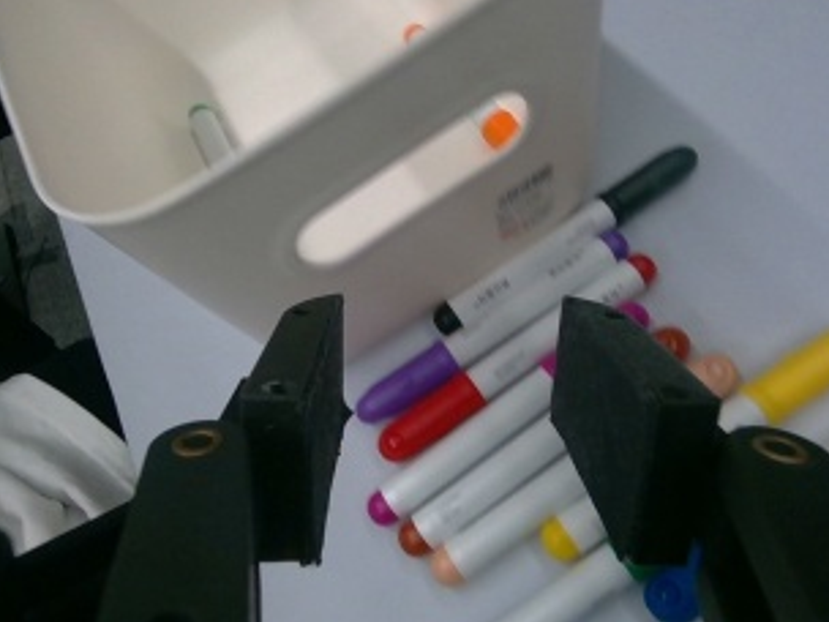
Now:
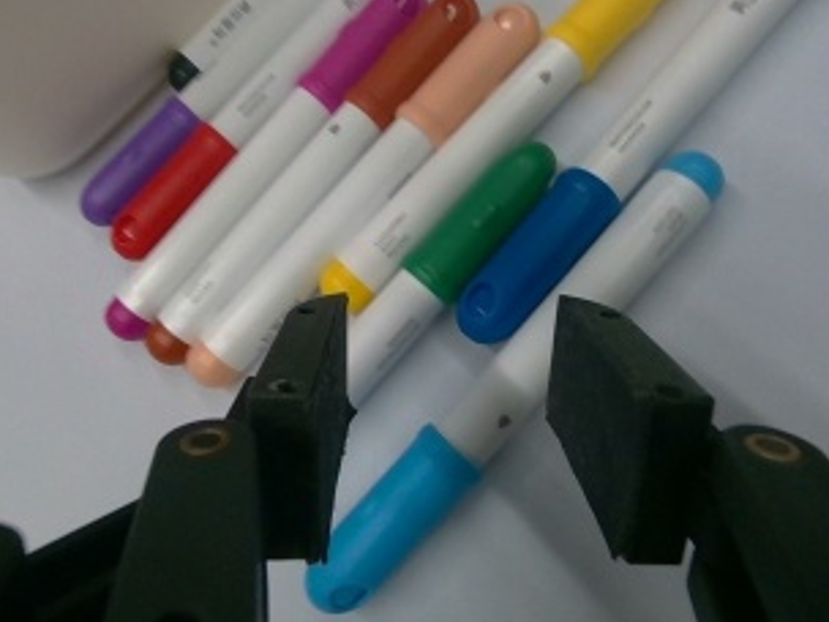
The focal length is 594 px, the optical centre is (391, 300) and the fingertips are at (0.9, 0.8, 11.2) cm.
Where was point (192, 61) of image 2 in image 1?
[457, 315]
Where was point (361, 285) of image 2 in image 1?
[573, 544]
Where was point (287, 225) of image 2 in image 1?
[519, 477]
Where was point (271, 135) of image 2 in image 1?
[514, 399]
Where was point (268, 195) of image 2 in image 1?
[508, 449]
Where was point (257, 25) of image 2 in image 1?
[513, 303]
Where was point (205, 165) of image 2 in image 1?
[460, 406]
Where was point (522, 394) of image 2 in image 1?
out of view
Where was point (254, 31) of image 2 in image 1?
[510, 307]
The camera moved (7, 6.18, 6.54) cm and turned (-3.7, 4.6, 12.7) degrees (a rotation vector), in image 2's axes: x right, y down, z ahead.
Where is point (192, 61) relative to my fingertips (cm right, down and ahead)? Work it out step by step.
Same point in image 1: (457, 315)
Lens distortion: small
Without the rotation = (457, 315) rotated by (3.7, -4.6, -12.7) degrees = (407, 267)
Disparity in x = 407 - 192 = 215 px
Pixels from centre = 407 - 391 = 16 px
Depth = (focal length * move right - pixels from centre * move ahead) / disparity = (594 * 7 - 16 * 6.54) / 215 = (4158 - 104.64) / 215 = 4053.36 / 215 = 18.9 cm
Right of the camera = (x - centre x) * depth / focal length = (192 - 391) * 18.9 / 594 = -6.3 cm
Down from the camera = (y - centre y) * depth / focal length = (61 - 300) * 18.9 / 594 = -7.6 cm
Offset = (right, down, depth) - fingertips = (-6.3, -7.6, 18.9) - (0.9, 0.8, 11.2) = (-7.2, -8.4, 7.7) cm
Would closing now pinch that exact spot? no
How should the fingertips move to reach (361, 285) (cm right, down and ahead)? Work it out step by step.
Same point in image 1: (573, 544)
Lens distortion: small
Without the rotation = (573, 544) rotated by (3.7, -4.6, -12.7) degrees = (561, 457)
Disparity in x = 561 - 361 = 200 px
Pixels from centre = 561 - 391 = 170 px
Depth = (focal length * move right - pixels from centre * move ahead) / disparity = (594 * 7 - 170 * 6.54) / 200 = (4158 - 1111.8) / 200 = 3046.2 / 200 = 15.2 cm
Right of the camera = (x - centre x) * depth / focal length = (361 - 391) * 15.2 / 594 = -0.8 cm
Down from the camera = (y - centre y) * depth / focal length = (285 - 300) * 15.2 / 594 = -0.4 cm
Offset = (right, down, depth) - fingertips = (-0.8, -0.4, 15.2) - (0.9, 0.8, 11.2) = (-1.7, -1.2, 4.0) cm
Would closing now pinch that exact spot? no
